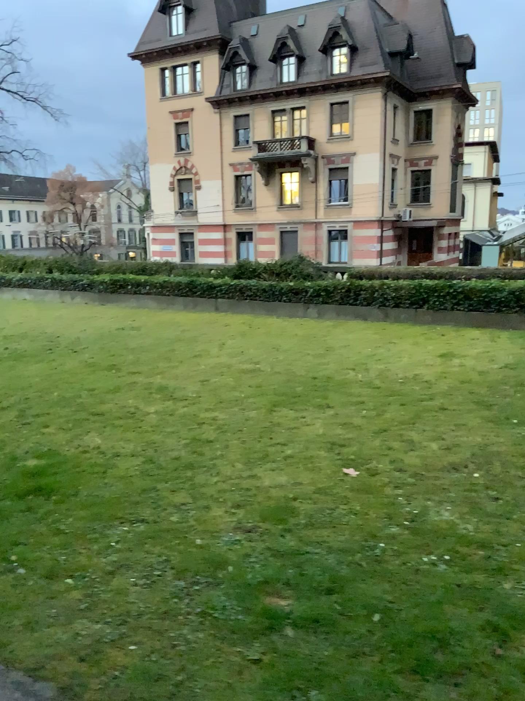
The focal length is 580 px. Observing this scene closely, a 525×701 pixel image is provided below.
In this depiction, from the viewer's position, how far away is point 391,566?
8.73 feet

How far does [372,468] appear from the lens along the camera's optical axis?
3742 millimetres

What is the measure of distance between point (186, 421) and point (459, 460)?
82.9 inches

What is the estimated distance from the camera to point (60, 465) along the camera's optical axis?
12.8 feet

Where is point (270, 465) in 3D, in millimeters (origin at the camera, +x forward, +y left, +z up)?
(3852, -62, -811)

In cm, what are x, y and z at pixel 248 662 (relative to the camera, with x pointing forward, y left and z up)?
(209, 5, -115)

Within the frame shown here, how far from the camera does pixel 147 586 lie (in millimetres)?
2570

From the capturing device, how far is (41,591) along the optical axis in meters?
2.54

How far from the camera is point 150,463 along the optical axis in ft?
12.9

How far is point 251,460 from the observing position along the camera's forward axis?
395 cm

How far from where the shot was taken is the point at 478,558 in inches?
106

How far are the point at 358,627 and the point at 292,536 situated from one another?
0.73 m

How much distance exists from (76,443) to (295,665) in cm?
267

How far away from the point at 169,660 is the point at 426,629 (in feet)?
3.18

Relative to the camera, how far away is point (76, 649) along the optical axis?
217cm

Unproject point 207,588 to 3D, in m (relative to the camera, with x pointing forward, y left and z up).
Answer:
(2.54, 0.23, -1.07)
